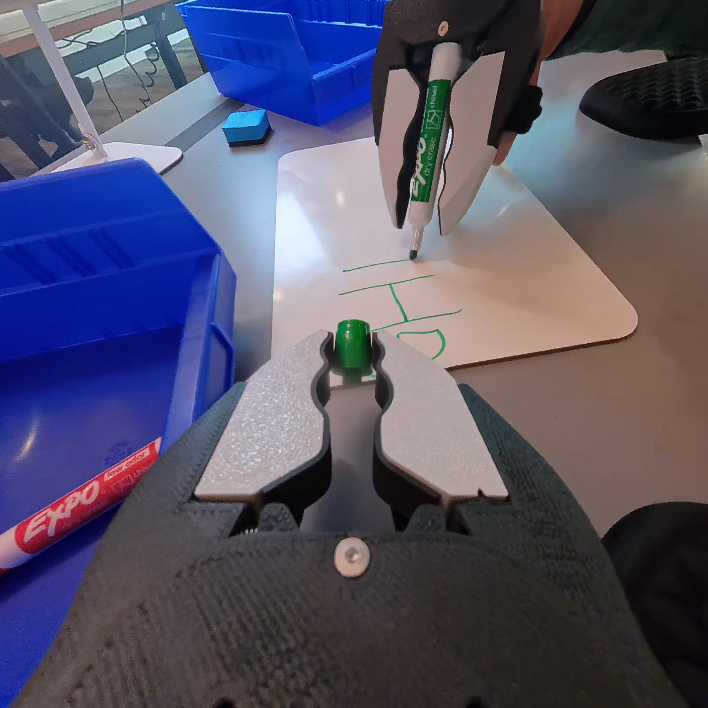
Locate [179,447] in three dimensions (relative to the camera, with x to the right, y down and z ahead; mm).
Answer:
(-43, 23, 73)

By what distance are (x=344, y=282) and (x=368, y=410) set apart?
105mm

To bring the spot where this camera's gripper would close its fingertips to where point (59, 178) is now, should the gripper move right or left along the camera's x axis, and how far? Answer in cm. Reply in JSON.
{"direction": "left", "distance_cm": 14.2}

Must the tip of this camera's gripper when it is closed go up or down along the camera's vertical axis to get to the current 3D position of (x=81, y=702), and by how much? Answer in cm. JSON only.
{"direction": "down", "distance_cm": 5.1}

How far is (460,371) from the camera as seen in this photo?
0.583 ft

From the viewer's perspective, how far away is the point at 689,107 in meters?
0.279

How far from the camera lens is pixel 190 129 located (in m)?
0.436

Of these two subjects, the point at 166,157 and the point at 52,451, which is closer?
the point at 52,451

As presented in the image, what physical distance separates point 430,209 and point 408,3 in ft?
0.357

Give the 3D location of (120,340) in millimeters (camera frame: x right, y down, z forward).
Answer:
(-172, -10, 218)

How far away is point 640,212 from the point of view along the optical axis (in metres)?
0.236

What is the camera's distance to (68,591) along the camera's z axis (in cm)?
13.5

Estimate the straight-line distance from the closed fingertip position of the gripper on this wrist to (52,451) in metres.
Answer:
0.192

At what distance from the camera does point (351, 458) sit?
15.6 cm

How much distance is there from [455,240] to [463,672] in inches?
9.85

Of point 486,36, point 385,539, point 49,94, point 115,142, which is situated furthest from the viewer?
point 49,94

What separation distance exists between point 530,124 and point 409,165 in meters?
0.075

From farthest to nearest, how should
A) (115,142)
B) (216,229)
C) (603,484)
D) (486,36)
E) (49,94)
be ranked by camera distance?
1. (49,94)
2. (115,142)
3. (216,229)
4. (486,36)
5. (603,484)

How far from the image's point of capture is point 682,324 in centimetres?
17.8

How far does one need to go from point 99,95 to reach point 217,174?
3945 mm

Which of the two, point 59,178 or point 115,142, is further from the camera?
point 115,142

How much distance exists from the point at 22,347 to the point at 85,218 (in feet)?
0.423

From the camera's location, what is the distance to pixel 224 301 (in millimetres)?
177

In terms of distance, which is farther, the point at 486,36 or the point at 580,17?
the point at 580,17

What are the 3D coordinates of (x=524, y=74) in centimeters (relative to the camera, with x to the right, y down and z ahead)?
(8.8, -14.5, 15.4)

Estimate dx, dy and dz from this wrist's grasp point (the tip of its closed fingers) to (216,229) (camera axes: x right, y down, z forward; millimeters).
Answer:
(-133, -111, 142)

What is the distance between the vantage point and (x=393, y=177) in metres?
0.211
